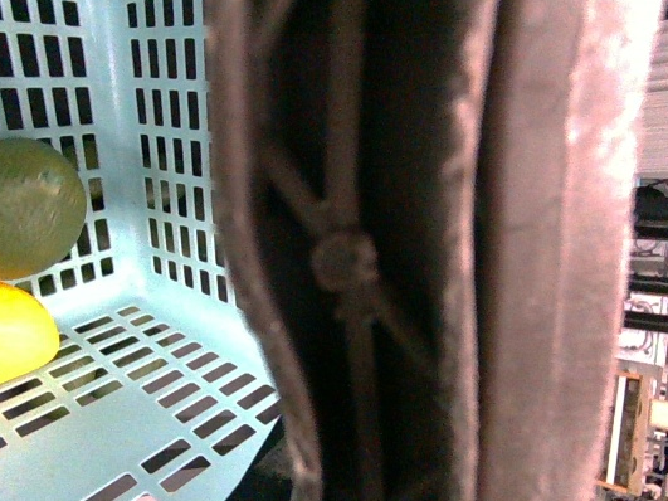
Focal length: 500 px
The spot at pixel (1,358) has a depth from the camera of 0.238 meters.
From where the picture was taken, the spot at pixel (29,181) is about 0.236 meters away.
Looking through the camera, the spot at pixel (25,322) is about 0.247 meters away.
From the lens, the spot at pixel (5,205) is about 0.230 meters away.
The real-world distance between the spot at pixel (1,358) and the spot at pixel (59,408) is approximately 0.037 meters.
The distance of the spot at pixel (91,375) from the spot at pixel (5,205) is about 0.105 meters.
The segment joining the spot at pixel (29,181) and the spot at pixel (25,322) has a length of 0.071 meters.
The image puts the spot at pixel (59,408) at a depth of 0.244 meters.
